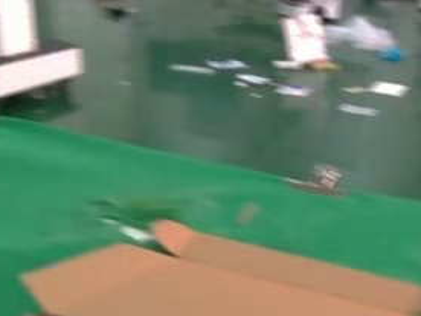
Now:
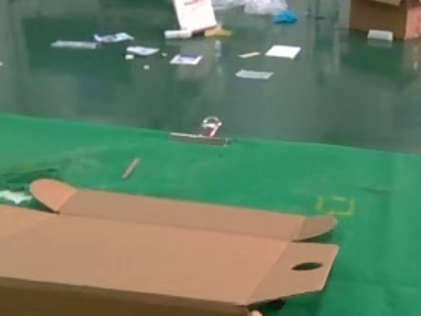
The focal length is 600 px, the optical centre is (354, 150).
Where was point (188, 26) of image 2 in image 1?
[297, 58]
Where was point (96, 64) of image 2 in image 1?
[209, 89]
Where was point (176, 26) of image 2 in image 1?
[285, 57]
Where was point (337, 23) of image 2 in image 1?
out of view
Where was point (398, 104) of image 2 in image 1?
out of view
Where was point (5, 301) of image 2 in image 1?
out of view
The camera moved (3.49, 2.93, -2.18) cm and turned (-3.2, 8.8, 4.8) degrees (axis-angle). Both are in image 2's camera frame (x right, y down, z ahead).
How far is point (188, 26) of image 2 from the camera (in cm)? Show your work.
In image 1: (297, 58)
Lens distortion: small
With the camera's turn undone = (297, 58) rotated by (3.2, -8.8, -4.8) degrees = (192, 30)
Parallax in x = 192 - 188 = 4 px, too small to triangulate
Depth ~ 387.7 cm
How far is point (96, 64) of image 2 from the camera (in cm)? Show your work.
In image 1: (209, 89)
Lens distortion: small
With the camera's turn undone = (209, 89) rotated by (3.2, -8.8, -4.8) degrees = (99, 68)
Parallax in y = 68 - 64 = 4 px, too small to triangulate
Depth ~ 332.3 cm
